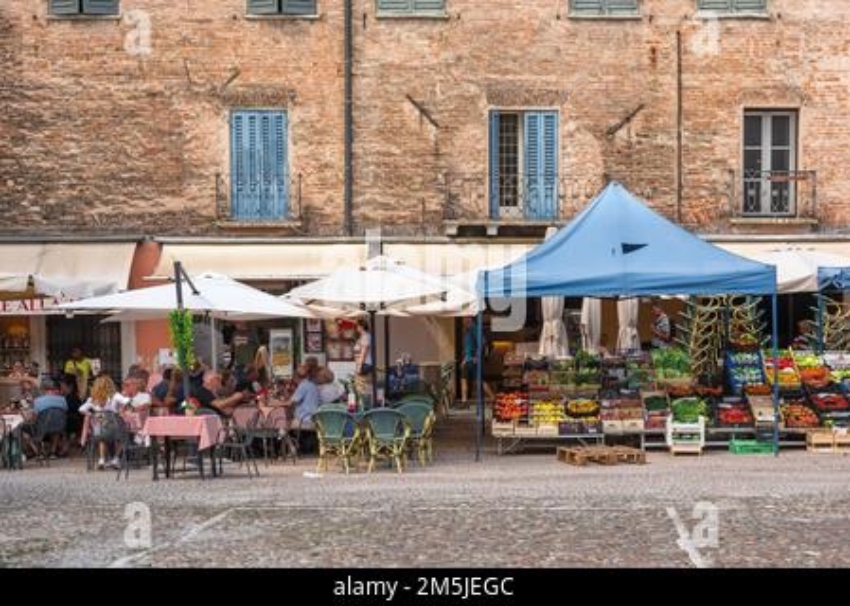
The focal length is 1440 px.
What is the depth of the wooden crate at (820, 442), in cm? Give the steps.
Endpoints: (806, 441), (835, 441)
Physical size ≈ 35.2 cm
Apparent size = 835 - 806 = 29 px
Distance from the camera = focal length · physical size / apparent size = 1440 · 35.2 / 29 = 1747.9 cm
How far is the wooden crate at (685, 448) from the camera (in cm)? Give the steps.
Endpoints: (668, 449), (703, 448)
Physical size ≈ 41.3 cm
Apparent size = √((703 - 668)² + (449 - 448)²) = 35 px
Distance from the camera = focal length · physical size / apparent size = 1440 · 41.3 / 35 = 1699.2 cm
